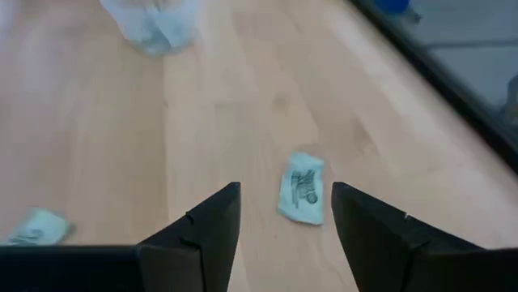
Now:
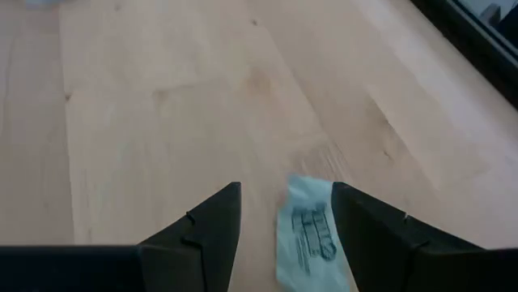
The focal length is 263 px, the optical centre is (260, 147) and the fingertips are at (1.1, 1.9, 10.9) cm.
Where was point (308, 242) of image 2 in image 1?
[299, 192]
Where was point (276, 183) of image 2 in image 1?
[284, 161]
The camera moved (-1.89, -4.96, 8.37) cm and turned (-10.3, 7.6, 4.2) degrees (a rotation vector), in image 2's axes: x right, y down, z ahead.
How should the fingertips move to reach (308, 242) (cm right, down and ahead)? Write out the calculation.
In image 1: (299, 192)
Lens distortion: small
Without the rotation = (299, 192) rotated by (10.3, -7.6, -4.2) degrees = (265, 142)
Shift in y = 142 − 242 = -100 px
Pixels from centre = 142 − 147 = -5 px
Depth = (focal length × move down − pixels from centre × move ahead) / shift = (263 × (-4.96) − (-5) × 8.37) / (-100) = (-1304.48 − (-41.85)) / (-100) = -1262.63 / (-100) = 12.6 cm
Right of the camera = (x − centre x) × depth / focal length = (308 − 260) × 12.6 / 263 = 2.3 cm
Down from the camera = (y − centre y) × depth / focal length = (242 − 147) × 12.6 / 263 = 4.6 cm
From the fingertips = (right, down, depth) − fingertips = (2.3, 4.6, 12.6) − (1.1, 1.9, 10.9) = (1.2, 2.7, 1.7) cm
Between the fingers? no
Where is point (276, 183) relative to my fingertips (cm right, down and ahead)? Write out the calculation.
In image 1: (284, 161)
Lens distortion: small
Without the rotation = (284, 161) rotated by (10.3, -7.6, -4.2) degrees = (248, 113)
Shift in y = 113 − 183 = -70 px
Pixels from centre = 113 − 147 = -34 px
Depth = (focal length × move down − pixels from centre × move ahead) / shift = (263 × (-4.96) − (-34) × 8.37) / (-70) = (-1304.48 − (-284.58)) / (-70) = -1019.9 / (-70) = 14.6 cm
Right of the camera = (x − centre x) × depth / focal length = (276 − 260) × 14.6 / 263 = 0.9 cm
Down from the camera = (y − centre y) × depth / focal length = (183 − 147) × 14.6 / 263 = 2.0 cm
From the fingertips = (right, down, depth) − fingertips = (0.9, 2.0, 14.6) − (1.1, 1.9, 10.9) = (-0.2, 0.1, 3.7) cm
Between the fingers? no
